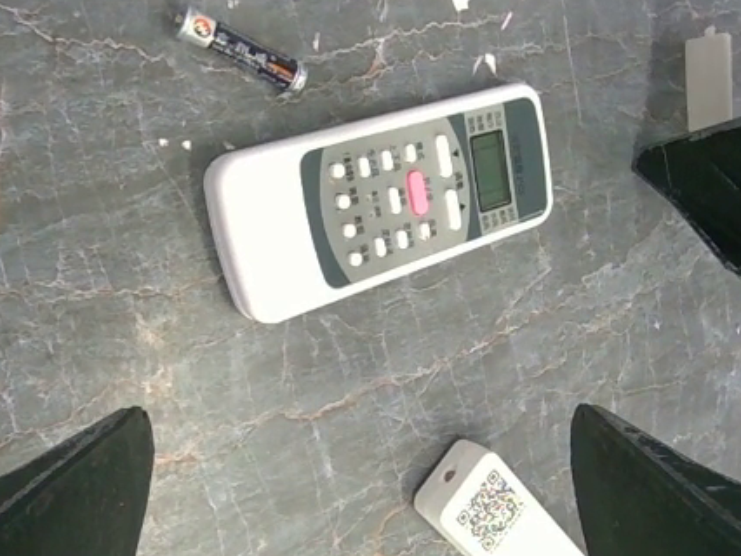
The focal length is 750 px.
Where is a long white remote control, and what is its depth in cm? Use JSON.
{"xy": [353, 202], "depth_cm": 24.3}
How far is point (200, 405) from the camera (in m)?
0.244
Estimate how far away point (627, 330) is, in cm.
35.6
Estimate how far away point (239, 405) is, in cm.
25.2
